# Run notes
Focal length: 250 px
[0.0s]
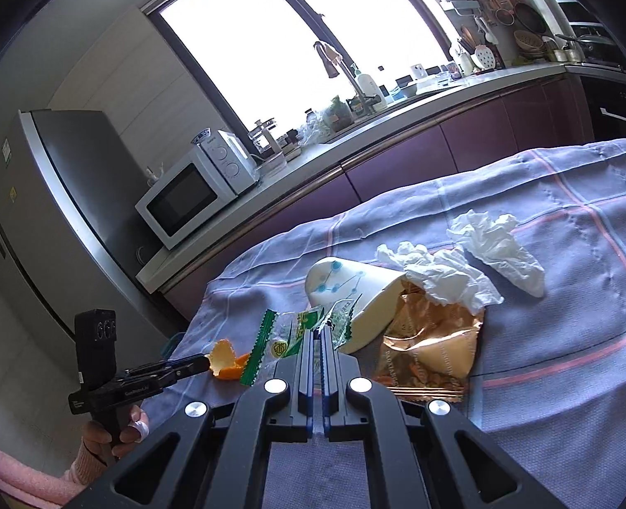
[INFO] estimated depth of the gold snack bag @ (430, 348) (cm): 14
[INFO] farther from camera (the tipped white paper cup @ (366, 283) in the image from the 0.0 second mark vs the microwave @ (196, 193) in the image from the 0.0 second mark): microwave
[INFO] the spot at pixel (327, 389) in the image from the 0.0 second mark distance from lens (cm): 8
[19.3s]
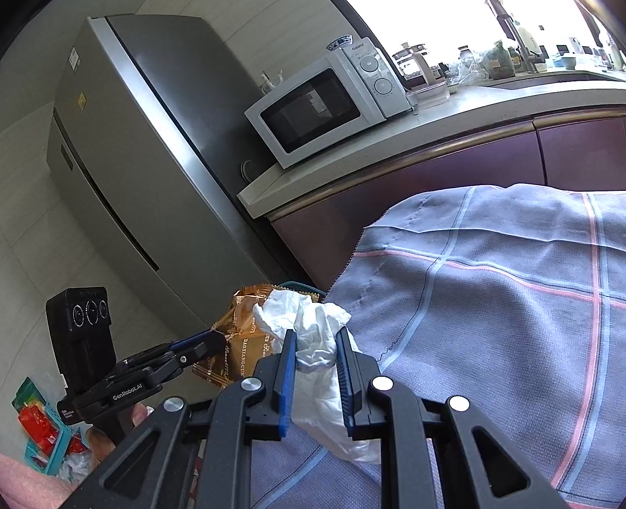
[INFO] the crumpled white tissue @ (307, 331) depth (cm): 11
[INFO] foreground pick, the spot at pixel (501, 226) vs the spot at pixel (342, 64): spot at pixel (501, 226)
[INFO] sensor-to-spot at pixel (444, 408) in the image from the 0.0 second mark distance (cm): 6
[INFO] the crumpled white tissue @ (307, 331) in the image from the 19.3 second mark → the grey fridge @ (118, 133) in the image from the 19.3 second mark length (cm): 81
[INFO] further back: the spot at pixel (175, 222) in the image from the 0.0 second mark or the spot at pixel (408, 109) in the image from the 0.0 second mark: spot at pixel (175, 222) in the image from the 0.0 second mark
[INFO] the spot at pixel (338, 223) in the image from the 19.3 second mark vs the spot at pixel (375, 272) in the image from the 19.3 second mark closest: spot at pixel (375, 272) in the image from the 19.3 second mark
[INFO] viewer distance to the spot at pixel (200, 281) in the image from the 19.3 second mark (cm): 81
